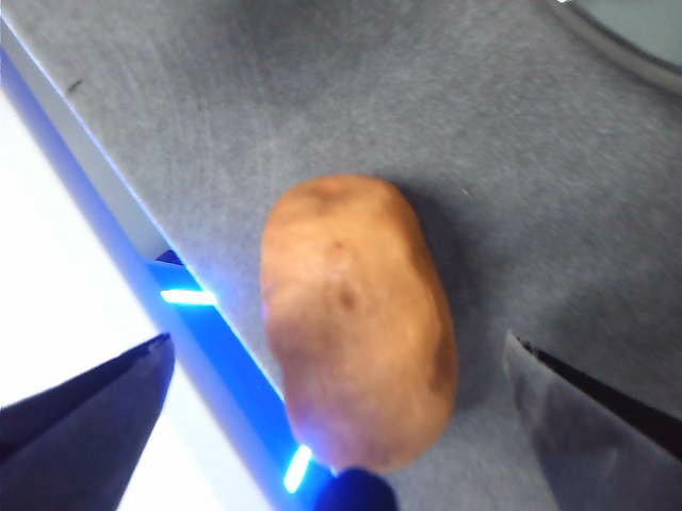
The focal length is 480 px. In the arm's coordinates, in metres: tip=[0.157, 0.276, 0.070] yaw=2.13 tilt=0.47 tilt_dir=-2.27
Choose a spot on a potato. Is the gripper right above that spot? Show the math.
Potato: pixel (360, 332)
Going straight down, the gripper lands at: (360, 361)
Offset right in the image ≈ 0.000 m
Offset up in the image ≈ 0.008 m
Image right, in the arm's axes = (cos(yaw), sin(yaw)) = (cos(2.13), sin(2.13)) = (-0.531, 0.848)
Image up, in the arm's axes = (-sin(yaw), cos(yaw)) = (-0.848, -0.531)
Move = offset right × image right + offset up × image up = 0.000 × (-0.531, 0.848) + 0.008 × (-0.848, -0.531) = (-0.007, -0.004) m
New position = tip + move = (0.157, 0.276) + (-0.007, -0.004) = (0.150, 0.272) m
Length of the move = √((-0.007)² + (-0.004)²) = 0.008 m
Lined up (within 0.02 m)? 0.008 < 0.02, so yes
